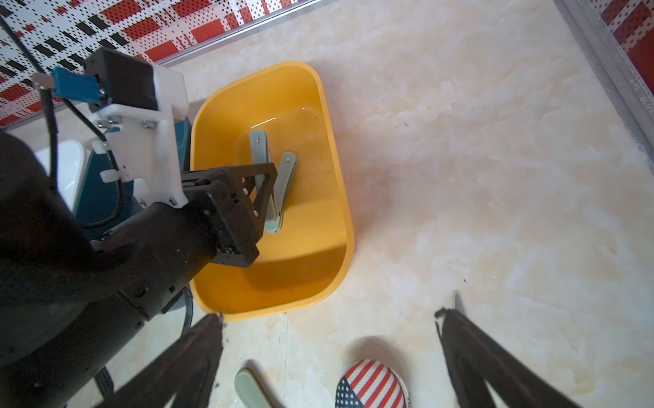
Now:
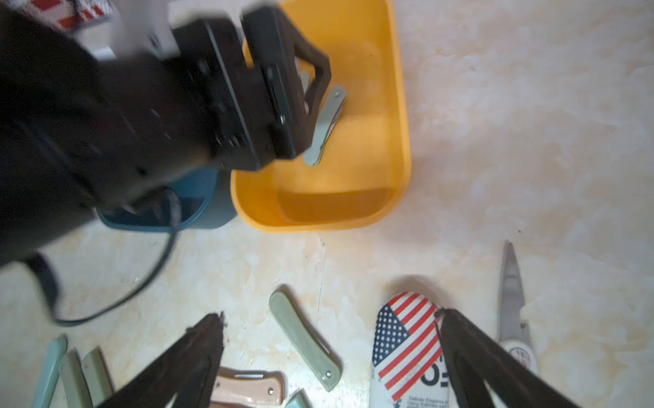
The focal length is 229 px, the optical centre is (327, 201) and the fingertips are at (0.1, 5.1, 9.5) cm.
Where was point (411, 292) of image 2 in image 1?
[367, 360]
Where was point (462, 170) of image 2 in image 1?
[406, 223]
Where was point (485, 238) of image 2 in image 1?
[434, 290]
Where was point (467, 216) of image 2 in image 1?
[415, 269]
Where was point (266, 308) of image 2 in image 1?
[233, 389]
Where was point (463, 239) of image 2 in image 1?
[414, 294]
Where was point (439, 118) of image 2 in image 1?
[381, 175]
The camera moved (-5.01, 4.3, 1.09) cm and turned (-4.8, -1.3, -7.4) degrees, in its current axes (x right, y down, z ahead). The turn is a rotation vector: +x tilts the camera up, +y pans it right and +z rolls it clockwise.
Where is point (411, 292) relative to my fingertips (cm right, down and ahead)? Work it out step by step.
Same point in image 1: (367, 360)
Lens distortion: small
With the camera's turn undone = (367, 360) rotated by (4.8, 1.3, 7.4) degrees = (351, 337)
Shift in x = 351 − 411 = -60 px
Pixels from centre = 351 − 327 = 24 px
Depth = (focal length × move right − pixels from centre × move ahead) / shift = (229 × (-5.01) − 24 × 1.09) / (-60) = (-1147.29 − 26.16) / (-60) = -1173.45 / (-60) = 19.6 cm
Right of the camera ≈ 7.2 cm
Down from the camera ≈ 7.3 cm
From the fingertips = (right, down, depth) − fingertips = (7.2, 7.3, 19.6) − (0.1, 5.1, 9.5) = (7.1, 2.2, 10.1) cm
Would the fingertips close on that exact spot? no
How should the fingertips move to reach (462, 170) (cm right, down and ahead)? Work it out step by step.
Same point in image 1: (406, 223)
Lens distortion: small
With the camera's turn undone = (406, 223) rotated by (4.8, 1.3, 7.4) degrees = (409, 214)
Shift in x = 409 − 462 = -53 px
Pixels from centre = 409 − 327 = 82 px
Depth = (focal length × move right − pixels from centre × move ahead) / shift = (229 × (-5.01) − 82 × 1.09) / (-53) = (-1147.29 − 89.38) / (-53) = -1236.67 / (-53) = 23.3 cm
Right of the camera ≈ 13.7 cm
Down from the camera ≈ -3.0 cm
From the fingertips = (right, down, depth) − fingertips = (13.7, -3.0, 23.3) − (0.1, 5.1, 9.5) = (13.6, -8.1, 13.8) cm
Would the fingertips close on that exact spot? no
